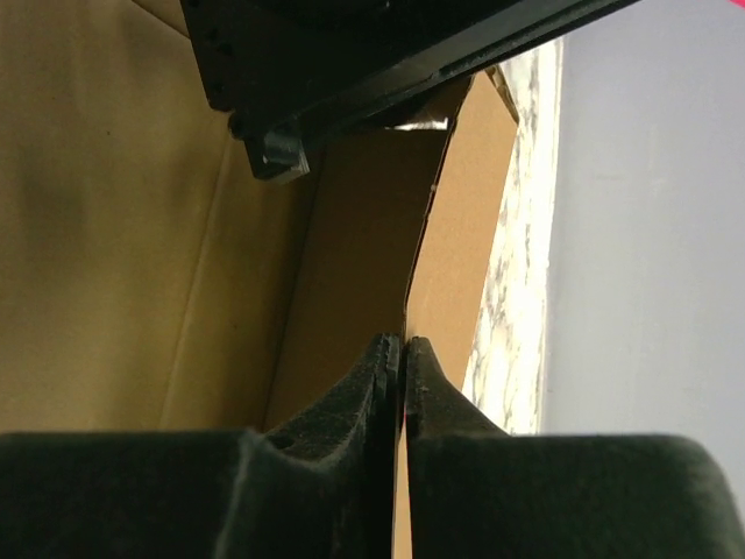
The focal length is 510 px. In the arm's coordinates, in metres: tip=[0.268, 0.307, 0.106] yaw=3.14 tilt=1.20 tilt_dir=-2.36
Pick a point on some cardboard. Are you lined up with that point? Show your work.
Cardboard: at (162, 294)
Spot straight below the gripper: (202, 316)
Error right in the picture ≈ -0.015 m
Error up in the picture ≈ 0.011 m
Picture right, in the arm's axes = (cos(yaw), sin(yaw)) = (cos(3.14), sin(3.14)) = (-1.000, 0.002)
Picture up, in the arm's axes = (-sin(yaw), cos(yaw)) = (-0.002, -1.000)
Move = error right × picture right + error up × picture up = -0.015 × (-1.000, 0.002) + 0.011 × (-0.002, -1.000) = (0.015, -0.011) m
Target = tip + move = (0.268, 0.307) + (0.015, -0.011) = (0.283, 0.296) m
Length of the move = √(0.015² + (-0.011)²) = 0.019 m
Lined up (within 0.02 m)? 0.019 < 0.02, so yes
